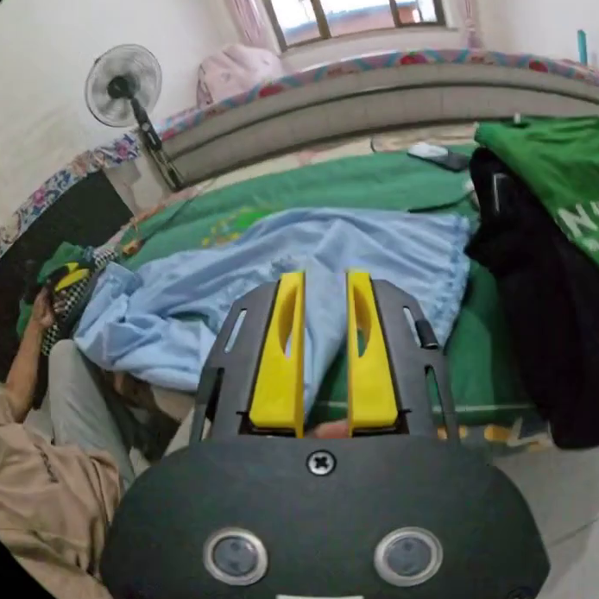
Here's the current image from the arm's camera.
(1) When you look at this picture and think about how far things are from the camera, which would you say is nearer, point (x=233, y=130) or point (x=159, y=210)?
a. point (x=159, y=210)
b. point (x=233, y=130)
Solution: a
(2) Along the viewing direction, how far away is point (x=426, y=74)?
a. 3.06 m
b. 0.49 m
c. 1.66 m
d. 0.90 m
Solution: d
(3) Order point (x=419, y=261) and point (x=462, y=157) by distance to the camera: which is closest?
a. point (x=462, y=157)
b. point (x=419, y=261)
Solution: b
(4) Between point (x=378, y=110) and point (x=233, y=130), what's the distance?
a. 1.03 m
b. 0.27 m
c. 0.14 m
d. 0.53 m
Solution: a
(5) What's the range from the camera to point (x=378, y=110)?
a. 2.19 m
b. 4.05 m
c. 1.18 m
d. 0.64 m
Solution: c
(6) Report the depth value at point (x=335, y=78).
a. 1.07 m
b. 1.73 m
c. 4.51 m
d. 2.79 m
Solution: a
(7) Q: distance between point (x=159, y=210) and point (x=426, y=74)?
a. 2.60 m
b. 3.75 m
c. 1.26 m
d. 1.81 m
Solution: d
(8) In the actual world, point (x=419, y=261) is how far from point (x=462, y=157)?
a. 1.16 m
b. 0.53 m
Solution: b
